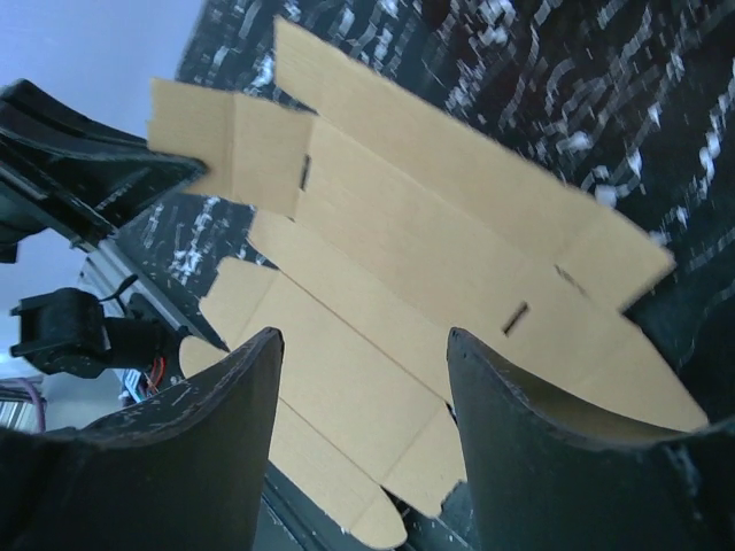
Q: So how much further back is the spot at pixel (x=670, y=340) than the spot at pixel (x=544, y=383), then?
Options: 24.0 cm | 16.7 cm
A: 16.7 cm
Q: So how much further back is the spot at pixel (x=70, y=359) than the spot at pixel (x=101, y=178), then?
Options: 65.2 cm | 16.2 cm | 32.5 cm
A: 16.2 cm
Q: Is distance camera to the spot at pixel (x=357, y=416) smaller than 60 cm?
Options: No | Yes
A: Yes
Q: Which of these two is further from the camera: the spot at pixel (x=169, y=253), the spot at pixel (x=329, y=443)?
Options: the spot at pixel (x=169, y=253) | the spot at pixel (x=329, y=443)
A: the spot at pixel (x=169, y=253)
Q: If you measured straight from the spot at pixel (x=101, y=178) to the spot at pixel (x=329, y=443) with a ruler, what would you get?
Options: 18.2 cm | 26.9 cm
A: 26.9 cm
